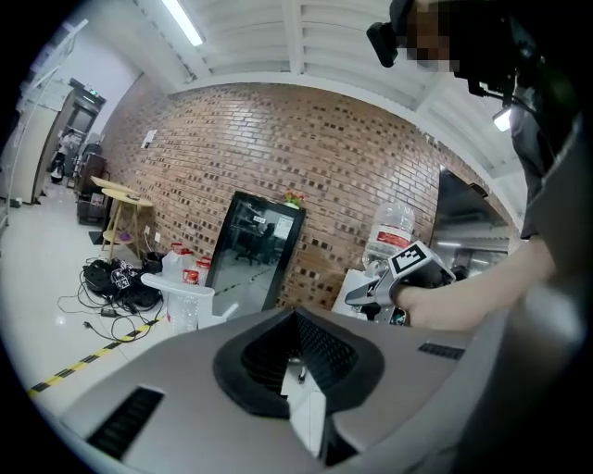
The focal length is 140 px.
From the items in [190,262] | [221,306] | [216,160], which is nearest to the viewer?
[221,306]

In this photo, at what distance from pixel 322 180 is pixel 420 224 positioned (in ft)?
3.252

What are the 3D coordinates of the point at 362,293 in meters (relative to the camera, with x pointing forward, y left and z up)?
(0.251, -0.130, -0.118)

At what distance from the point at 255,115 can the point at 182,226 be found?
4.442 ft

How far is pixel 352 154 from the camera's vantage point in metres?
1.088

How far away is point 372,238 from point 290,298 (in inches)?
31.29

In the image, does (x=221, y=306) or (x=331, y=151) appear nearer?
(x=221, y=306)

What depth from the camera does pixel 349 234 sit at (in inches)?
42.69

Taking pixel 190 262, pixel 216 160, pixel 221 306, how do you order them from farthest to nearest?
pixel 216 160
pixel 190 262
pixel 221 306

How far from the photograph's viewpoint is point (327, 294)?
1.089 meters

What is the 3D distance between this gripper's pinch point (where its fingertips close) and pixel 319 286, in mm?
1066

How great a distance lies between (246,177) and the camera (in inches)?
44.90

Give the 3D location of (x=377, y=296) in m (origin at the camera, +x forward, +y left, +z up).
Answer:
(0.202, -0.134, -0.103)

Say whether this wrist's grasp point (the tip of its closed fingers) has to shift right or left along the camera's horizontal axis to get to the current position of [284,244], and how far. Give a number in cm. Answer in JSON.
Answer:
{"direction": "left", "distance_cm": 6.7}

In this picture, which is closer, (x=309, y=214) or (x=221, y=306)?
(x=221, y=306)

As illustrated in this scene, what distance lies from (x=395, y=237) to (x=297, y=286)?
0.798 m

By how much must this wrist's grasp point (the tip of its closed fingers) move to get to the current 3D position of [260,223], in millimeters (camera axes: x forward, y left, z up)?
(574, 189, 110)

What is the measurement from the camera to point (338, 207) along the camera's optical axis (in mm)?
1092

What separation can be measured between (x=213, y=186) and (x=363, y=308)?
142.6 cm

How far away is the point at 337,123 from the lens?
3.602 ft

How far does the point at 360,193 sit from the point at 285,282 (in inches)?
38.35

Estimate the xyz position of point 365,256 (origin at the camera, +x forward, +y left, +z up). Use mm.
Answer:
(822, -431, -140)

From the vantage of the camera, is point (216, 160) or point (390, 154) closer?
point (390, 154)

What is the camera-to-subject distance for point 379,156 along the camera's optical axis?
107.2 centimetres

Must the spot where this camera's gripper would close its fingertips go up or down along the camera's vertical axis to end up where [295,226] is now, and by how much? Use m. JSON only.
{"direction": "up", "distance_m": 0.094}

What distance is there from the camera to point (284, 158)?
112.3 cm

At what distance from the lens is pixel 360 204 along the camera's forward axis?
108.1 cm
